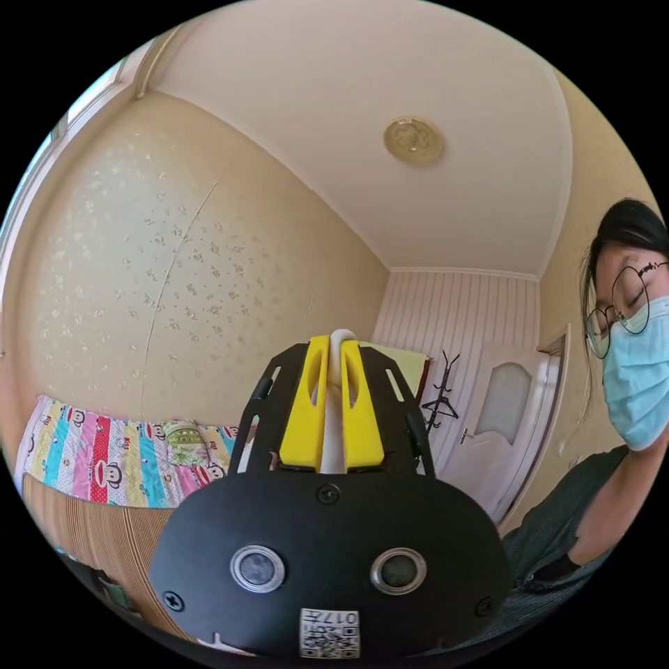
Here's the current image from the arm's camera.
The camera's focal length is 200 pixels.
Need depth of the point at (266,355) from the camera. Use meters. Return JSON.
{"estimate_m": 1.89}
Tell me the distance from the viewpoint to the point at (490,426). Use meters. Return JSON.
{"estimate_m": 1.73}
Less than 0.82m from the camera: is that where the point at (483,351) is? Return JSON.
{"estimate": false}
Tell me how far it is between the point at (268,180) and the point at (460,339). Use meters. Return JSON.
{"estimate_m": 2.85}
